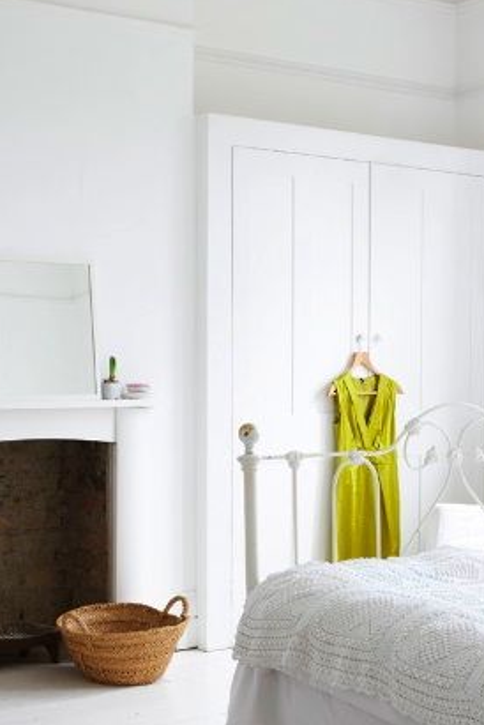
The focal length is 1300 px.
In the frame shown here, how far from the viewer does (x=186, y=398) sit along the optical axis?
523cm

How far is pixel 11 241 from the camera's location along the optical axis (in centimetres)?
481

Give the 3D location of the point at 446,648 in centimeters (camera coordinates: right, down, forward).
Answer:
(40, 55, 251)

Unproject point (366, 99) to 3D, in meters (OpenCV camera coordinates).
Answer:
(0.58, -1.22, 6.07)

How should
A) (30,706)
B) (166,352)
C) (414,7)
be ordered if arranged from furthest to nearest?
(414,7) → (166,352) → (30,706)

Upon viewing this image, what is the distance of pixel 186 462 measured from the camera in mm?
5233

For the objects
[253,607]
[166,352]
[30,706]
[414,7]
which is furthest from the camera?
[414,7]

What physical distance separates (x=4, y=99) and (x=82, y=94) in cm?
32

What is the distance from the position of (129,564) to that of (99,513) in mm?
305

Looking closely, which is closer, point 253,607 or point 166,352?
point 253,607

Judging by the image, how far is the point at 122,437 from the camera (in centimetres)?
501

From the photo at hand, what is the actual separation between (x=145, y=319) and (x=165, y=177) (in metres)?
0.57

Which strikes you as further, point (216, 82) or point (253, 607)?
point (216, 82)

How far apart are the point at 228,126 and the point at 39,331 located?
116 centimetres

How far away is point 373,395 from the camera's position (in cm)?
560

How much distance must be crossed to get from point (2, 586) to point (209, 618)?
2.77 feet

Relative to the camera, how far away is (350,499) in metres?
5.44

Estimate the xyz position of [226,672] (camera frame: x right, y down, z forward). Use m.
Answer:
(-0.06, 1.17, 4.88)

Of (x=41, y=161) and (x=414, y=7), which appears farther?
(x=414, y=7)

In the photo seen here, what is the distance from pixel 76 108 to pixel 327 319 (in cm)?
138

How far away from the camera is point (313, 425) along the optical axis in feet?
17.9

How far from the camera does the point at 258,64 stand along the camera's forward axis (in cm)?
571

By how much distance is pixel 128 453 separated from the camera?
502 cm
